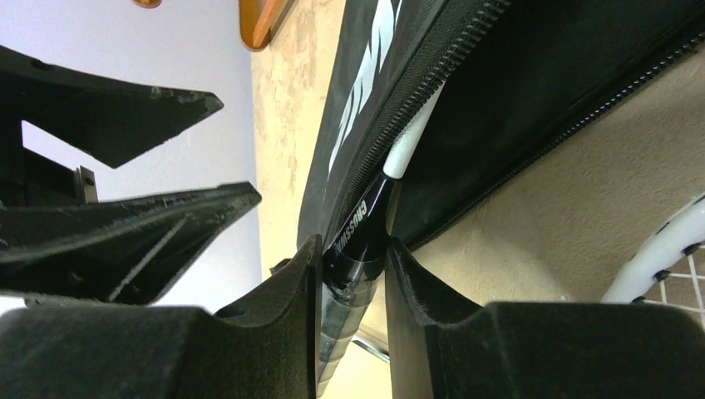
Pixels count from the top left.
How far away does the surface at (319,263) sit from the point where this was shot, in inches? 4.7 inches
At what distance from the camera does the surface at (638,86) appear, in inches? 3.8 inches
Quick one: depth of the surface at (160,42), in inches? 25.6 inches
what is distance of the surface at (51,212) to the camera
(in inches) 5.0 inches
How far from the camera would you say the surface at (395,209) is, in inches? 4.9 inches
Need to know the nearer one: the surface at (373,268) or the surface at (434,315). The surface at (434,315)
